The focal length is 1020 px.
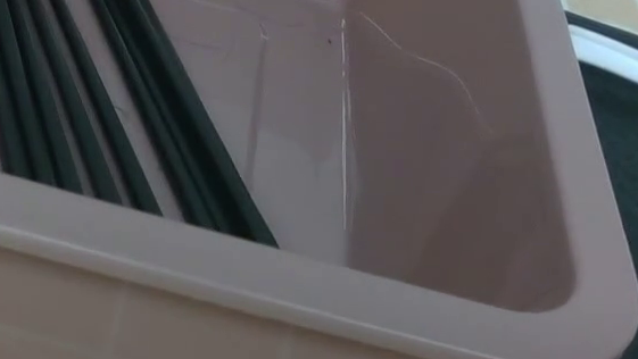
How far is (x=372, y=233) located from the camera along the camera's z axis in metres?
0.321

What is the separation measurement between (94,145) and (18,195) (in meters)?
0.142

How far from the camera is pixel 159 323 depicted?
0.200 meters

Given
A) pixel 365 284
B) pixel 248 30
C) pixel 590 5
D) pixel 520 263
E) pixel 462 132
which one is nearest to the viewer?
pixel 365 284

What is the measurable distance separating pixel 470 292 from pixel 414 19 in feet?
0.459

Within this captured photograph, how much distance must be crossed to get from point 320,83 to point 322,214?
0.245 ft

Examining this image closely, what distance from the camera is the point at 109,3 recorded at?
1.225 ft

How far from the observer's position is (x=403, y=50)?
0.362 metres

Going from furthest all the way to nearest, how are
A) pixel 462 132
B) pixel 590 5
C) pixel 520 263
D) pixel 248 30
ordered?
pixel 590 5 > pixel 248 30 > pixel 462 132 > pixel 520 263

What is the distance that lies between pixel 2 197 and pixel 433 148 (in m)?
0.162

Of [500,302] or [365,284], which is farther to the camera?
[500,302]

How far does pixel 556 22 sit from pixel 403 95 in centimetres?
6.5

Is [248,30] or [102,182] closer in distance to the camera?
[102,182]

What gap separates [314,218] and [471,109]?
0.213 feet

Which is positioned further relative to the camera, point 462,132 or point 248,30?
point 248,30

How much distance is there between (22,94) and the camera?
1.039 feet

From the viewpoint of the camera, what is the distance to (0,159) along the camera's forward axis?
0.296 metres

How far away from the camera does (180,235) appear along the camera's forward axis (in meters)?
0.177

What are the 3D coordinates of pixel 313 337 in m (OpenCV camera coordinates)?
(-0.001, 0.031, 0.197)

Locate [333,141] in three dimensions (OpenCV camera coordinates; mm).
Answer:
(5, -13, 368)

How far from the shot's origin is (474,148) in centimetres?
28.3

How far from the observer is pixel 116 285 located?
7.44 inches

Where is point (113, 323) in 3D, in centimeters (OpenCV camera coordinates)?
(-4.1, 2.9, 20.3)
